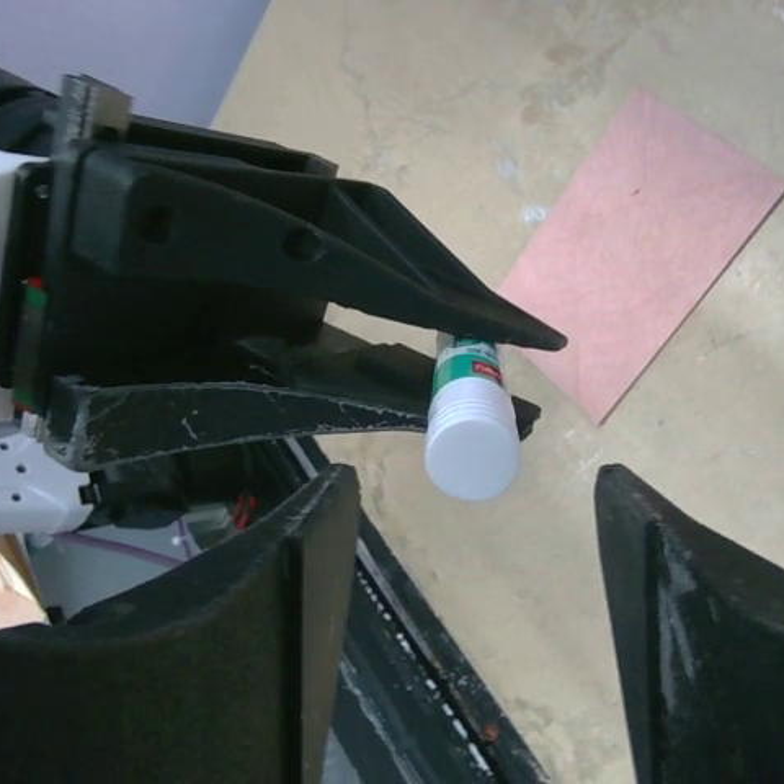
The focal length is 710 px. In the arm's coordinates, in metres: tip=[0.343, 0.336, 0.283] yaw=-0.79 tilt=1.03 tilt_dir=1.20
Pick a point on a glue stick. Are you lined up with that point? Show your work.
Glue stick: pixel (474, 436)
Spot straight below the gripper: (767, 490)
Offset right in the picture ~ 0.003 m
Offset up in the picture ~ 0.019 m
Picture right, in the arm's axes = (cos(yaw), sin(yaw)) = (cos(-0.79), sin(-0.79)) = (0.704, -0.710)
Picture up, in the arm's axes = (-sin(yaw), cos(yaw)) = (0.710, 0.704)
Move = offset right * picture right + offset up * picture up = 0.003 * (0.704, -0.710) + 0.019 * (0.710, 0.704) = (0.016, 0.011) m
Goal = tip + move = (0.343, 0.336) + (0.016, 0.011) = (0.359, 0.347) m
Distance to move = sqrt(0.016**2 + 0.011**2) = 0.019 m
Lined up (within 0.02 m)? 0.019 < 0.02, so yes
